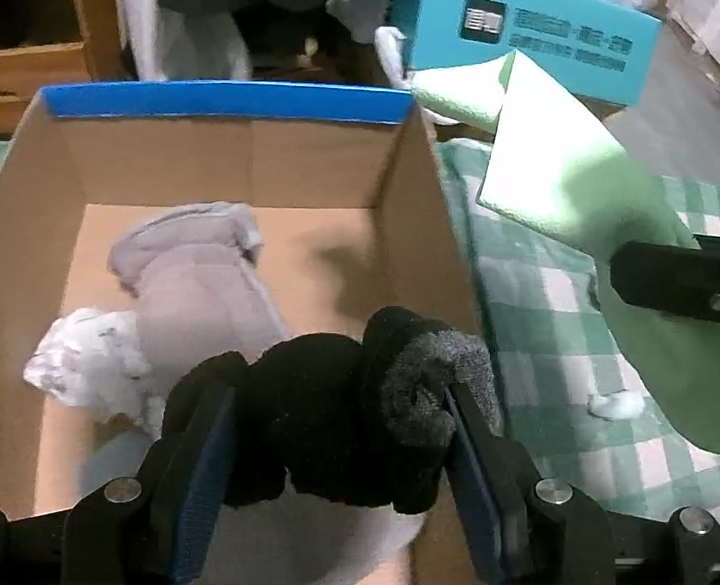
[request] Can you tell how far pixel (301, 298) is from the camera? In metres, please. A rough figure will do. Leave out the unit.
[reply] 0.32
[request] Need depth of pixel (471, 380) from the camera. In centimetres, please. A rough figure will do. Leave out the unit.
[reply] 10
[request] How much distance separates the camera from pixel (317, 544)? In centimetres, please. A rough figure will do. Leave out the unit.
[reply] 21
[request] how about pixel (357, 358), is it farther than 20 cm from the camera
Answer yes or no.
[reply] no
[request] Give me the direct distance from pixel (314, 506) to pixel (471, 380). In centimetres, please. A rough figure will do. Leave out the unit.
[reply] 15
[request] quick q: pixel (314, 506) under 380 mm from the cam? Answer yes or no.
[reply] yes
